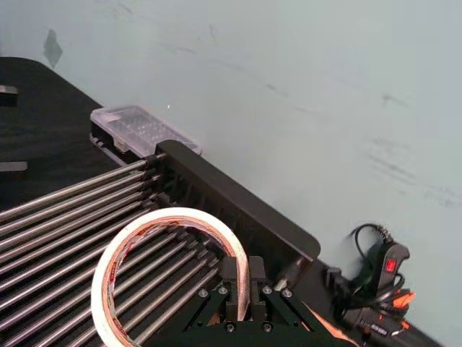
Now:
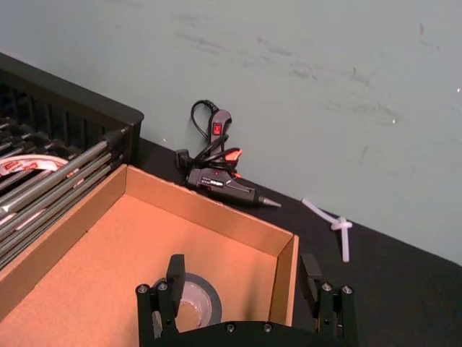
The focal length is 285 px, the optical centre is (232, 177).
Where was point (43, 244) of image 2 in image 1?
out of view
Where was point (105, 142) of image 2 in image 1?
[285, 281]
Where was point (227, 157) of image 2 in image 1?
[395, 302]
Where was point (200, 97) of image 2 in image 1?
[371, 219]
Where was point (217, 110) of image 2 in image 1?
[392, 242]
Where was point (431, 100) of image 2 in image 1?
out of view
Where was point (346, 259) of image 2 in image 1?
out of view
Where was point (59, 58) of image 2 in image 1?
[225, 145]
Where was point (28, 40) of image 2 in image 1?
[201, 125]
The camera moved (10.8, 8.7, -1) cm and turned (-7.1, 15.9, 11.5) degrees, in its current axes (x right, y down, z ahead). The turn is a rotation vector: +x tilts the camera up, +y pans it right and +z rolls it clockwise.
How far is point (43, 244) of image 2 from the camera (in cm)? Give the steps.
Same point in image 1: out of view, so can't triangulate
Depth ~ 21.4 cm
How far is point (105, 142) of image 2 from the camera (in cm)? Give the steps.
Same point in image 1: (285, 281)
Lens distortion: small
Corrected for the turn = (285, 281) rotated by (7.1, -15.9, -11.5) degrees = (220, 237)
Parallax in x = 220 - 105 = 115 px
Pixels from centre = 220 - 232 = -12 px
Depth = (focal length * move right - pixels from centre * move ahead) / parallax = (285 * 10.8 - (-12) * (-1)) / 115 = (3078 - 12) / 115 = 3066 / 115 = 26.7 cm
